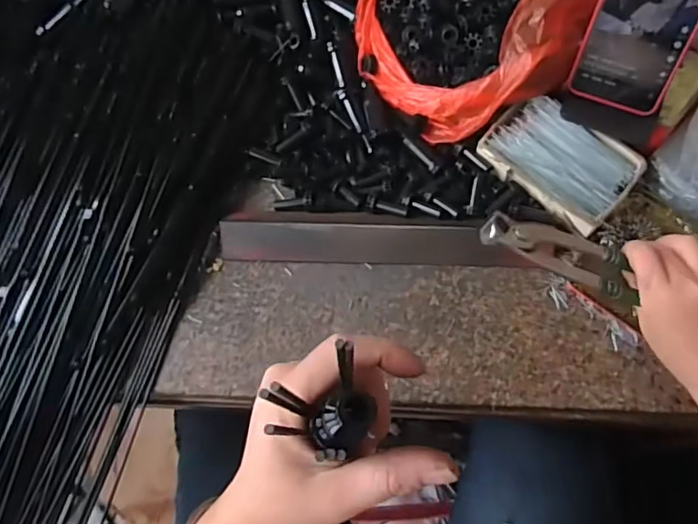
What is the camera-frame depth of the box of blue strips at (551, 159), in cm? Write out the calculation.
Opposite edges: (501, 118), (621, 202)
Real span across the line of sight ≈ 13.1 cm
Apparent span = sqrt((621 - 501)^2 + (202 - 118)^2) = 146 px
Focal length ≈ 540 px
Depth = focal length * real span / apparent span = 540 * 13.1 / 146 = 48.5 cm
